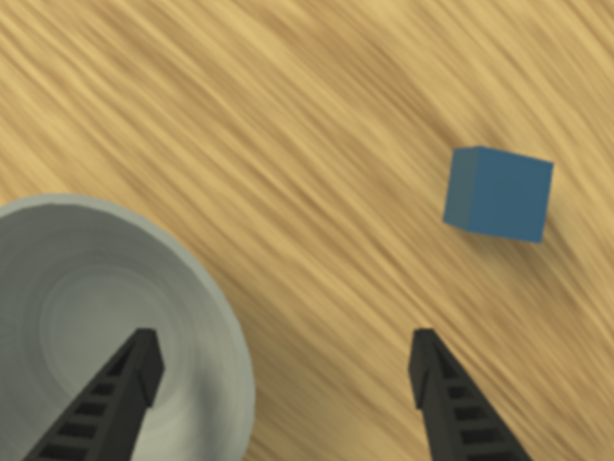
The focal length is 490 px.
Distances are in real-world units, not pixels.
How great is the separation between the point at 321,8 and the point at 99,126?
8.8 centimetres

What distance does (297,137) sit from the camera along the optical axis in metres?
0.164

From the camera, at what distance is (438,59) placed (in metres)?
0.161

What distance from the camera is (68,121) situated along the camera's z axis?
0.162 m

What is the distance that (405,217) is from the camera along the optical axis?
0.168 metres

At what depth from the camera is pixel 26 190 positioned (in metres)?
0.164

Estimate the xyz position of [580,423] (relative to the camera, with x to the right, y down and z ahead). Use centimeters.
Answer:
(12.1, 8.3, 18.0)

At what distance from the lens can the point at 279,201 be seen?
6.56 inches

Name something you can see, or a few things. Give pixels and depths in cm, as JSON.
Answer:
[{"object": "bowl", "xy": [66, 317], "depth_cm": 16.6}, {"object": "cube", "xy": [498, 194], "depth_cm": 14.1}]

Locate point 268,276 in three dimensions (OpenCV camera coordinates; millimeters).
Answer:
(-13, 16, 170)

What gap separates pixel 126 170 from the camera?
16.4cm

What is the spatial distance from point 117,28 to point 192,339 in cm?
11.6

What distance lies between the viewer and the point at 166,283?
6.34 inches
